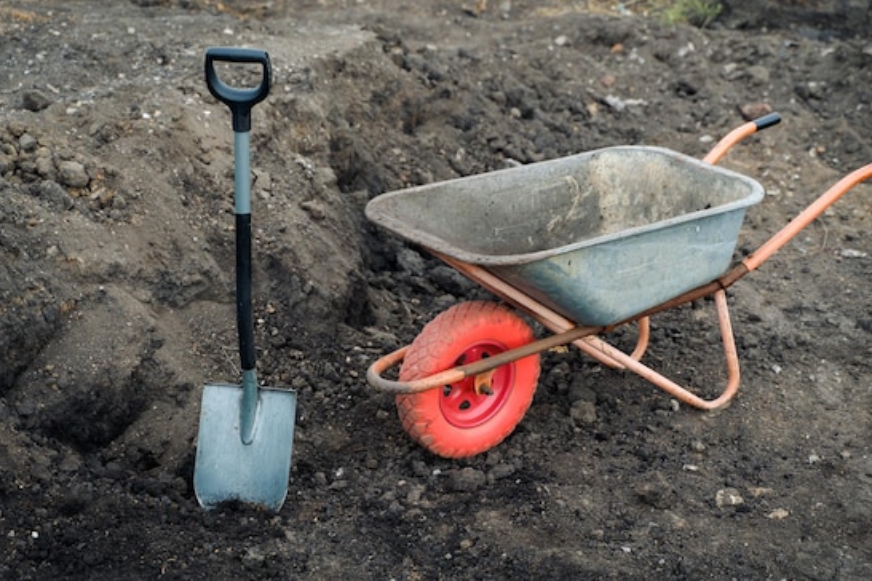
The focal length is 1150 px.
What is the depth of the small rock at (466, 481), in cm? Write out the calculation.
Opposite edges: (447, 480), (486, 480)
Physical size: about 12.9 cm
Apparent size = 486 - 447 = 39 px
Distance = focal length * physical size / apparent size = 1150 * 12.9 / 39 = 380.4 cm
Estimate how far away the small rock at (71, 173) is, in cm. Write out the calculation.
Opposite edges: (58, 174), (88, 174)
Physical size: about 10.9 cm
Apparent size = 88 - 58 = 30 px
Distance = focal length * physical size / apparent size = 1150 * 10.9 / 30 = 417.8 cm
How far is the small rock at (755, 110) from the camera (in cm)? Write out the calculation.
Opposite edges: (740, 115), (770, 105)
Physical size: about 18.5 cm
Apparent size = sqrt((770 - 740)^2 + (115 - 105)^2) = 32 px
Distance = focal length * physical size / apparent size = 1150 * 18.5 / 32 = 664.8 cm
